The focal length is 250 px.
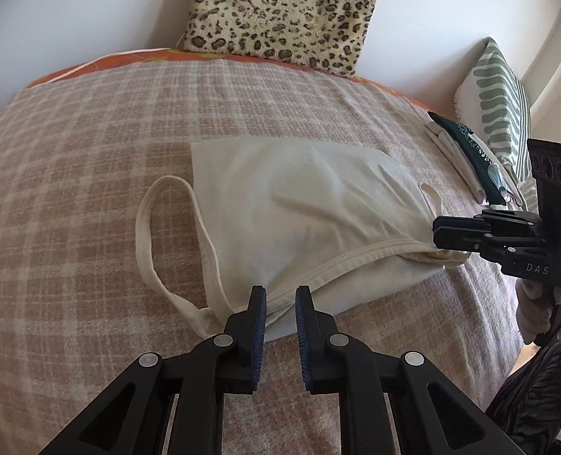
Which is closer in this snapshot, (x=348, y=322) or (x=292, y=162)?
(x=348, y=322)

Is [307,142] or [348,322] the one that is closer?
[348,322]

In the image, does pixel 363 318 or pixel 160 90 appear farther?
pixel 160 90

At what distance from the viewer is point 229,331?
85 millimetres

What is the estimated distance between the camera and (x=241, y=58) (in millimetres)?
361

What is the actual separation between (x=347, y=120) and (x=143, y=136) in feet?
0.850

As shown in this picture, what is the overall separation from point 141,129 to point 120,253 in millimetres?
134

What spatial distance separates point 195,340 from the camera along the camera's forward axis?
122 mm

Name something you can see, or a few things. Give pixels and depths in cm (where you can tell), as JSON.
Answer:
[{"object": "green striped pillow", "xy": [496, 101]}, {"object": "leopard-print cushion", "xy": [281, 13]}, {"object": "pink plaid blanket", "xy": [85, 145], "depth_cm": 17.1}]

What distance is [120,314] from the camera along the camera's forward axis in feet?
0.379

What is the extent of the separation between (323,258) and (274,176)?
0.065 m

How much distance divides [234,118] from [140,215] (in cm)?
15.1

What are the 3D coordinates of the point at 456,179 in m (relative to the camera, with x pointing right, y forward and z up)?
(0.305, 0.339, 0.085)

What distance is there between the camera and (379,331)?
15.5 centimetres

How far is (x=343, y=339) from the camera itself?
77mm

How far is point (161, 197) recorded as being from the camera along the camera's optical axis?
0.165 m

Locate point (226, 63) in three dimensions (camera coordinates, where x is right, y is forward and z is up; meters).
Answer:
(-0.087, 0.325, 0.266)

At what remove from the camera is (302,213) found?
158mm
